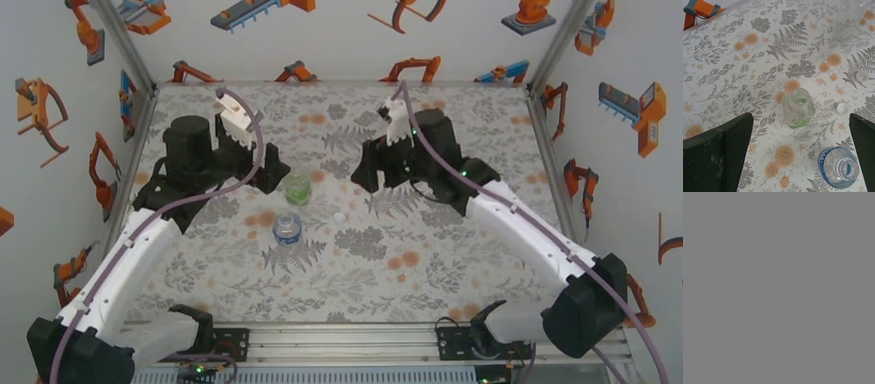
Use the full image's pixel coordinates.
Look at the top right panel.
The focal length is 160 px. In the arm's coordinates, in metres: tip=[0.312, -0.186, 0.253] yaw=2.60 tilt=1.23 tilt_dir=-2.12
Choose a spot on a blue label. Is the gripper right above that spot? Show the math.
Blue label: pixel (822, 161)
Going straight down, the gripper lands at: (797, 139)
Offset right in the picture ≈ 0.041 m
Offset up in the picture ≈ -0.044 m
Picture right, in the arm's axes = (cos(yaw), sin(yaw)) = (cos(2.60), sin(2.60)) = (-0.857, 0.516)
Picture up, in the arm's axes = (-sin(yaw), cos(yaw)) = (-0.516, -0.857)
Move = offset right × picture right + offset up × picture up = 0.041 × (-0.857, 0.516) + (-0.044) × (-0.516, -0.857) = (-0.012, 0.059) m
Target = tip + move = (0.312, -0.186) + (-0.012, 0.059) = (0.300, -0.127) m
Length of the move = √((-0.012)² + 0.059²) = 0.060 m
Lined up (within 0.02 m)? 0.060 ≥ 0.02, so no
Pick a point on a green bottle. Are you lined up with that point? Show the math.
Green bottle: pixel (797, 108)
Going straight down, the gripper lands at: (797, 139)
Offset right in the picture ≈ -0.002 m
Offset up in the picture ≈ 0.037 m
Picture right, in the arm's axes = (cos(yaw), sin(yaw)) = (cos(2.60), sin(2.60)) = (-0.857, 0.516)
Picture up, in the arm's axes = (-sin(yaw), cos(yaw)) = (-0.516, -0.857)
Move = offset right × picture right + offset up × picture up = -0.002 × (-0.857, 0.516) + 0.037 × (-0.516, -0.857) = (-0.017, -0.033) m
Target = tip + move = (0.312, -0.186) + (-0.017, -0.033) = (0.295, -0.219) m
Length of the move = √((-0.017)² + (-0.033)²) = 0.037 m
Lined up (within 0.02 m)? 0.037 ≥ 0.02, so no
